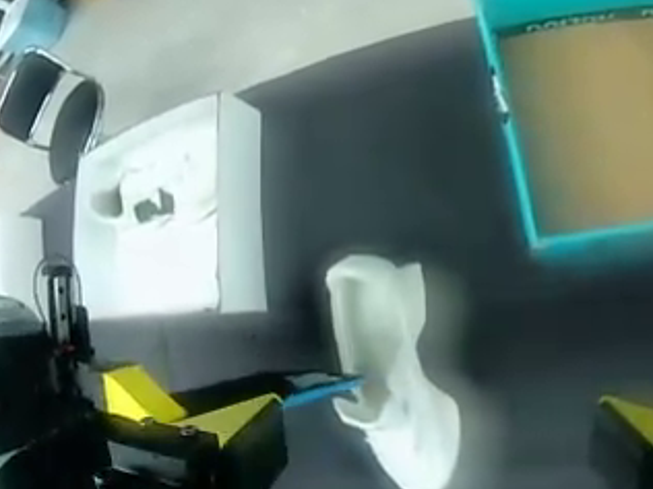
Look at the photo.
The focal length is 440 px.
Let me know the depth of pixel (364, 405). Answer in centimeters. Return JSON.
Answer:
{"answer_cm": 42.4}
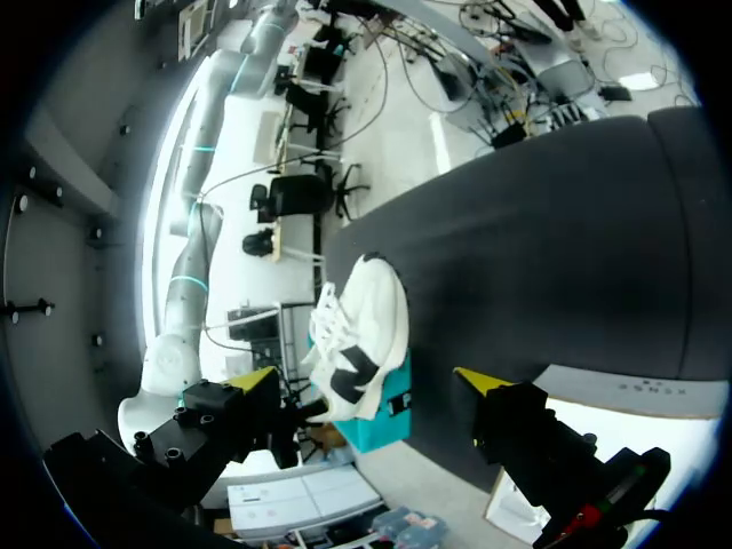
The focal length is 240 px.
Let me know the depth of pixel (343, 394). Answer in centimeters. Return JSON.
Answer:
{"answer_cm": 31.9}
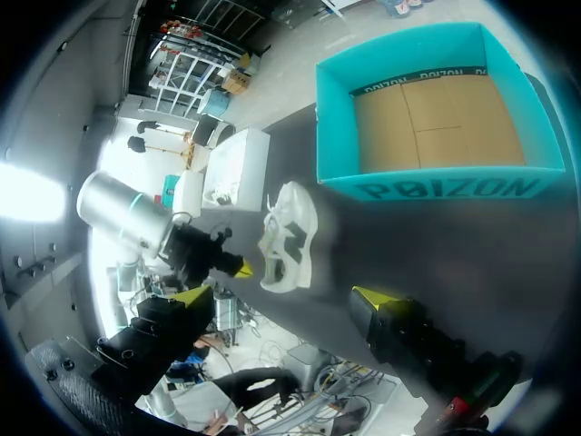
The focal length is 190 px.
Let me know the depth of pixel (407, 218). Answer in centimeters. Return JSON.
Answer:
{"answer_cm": 31.6}
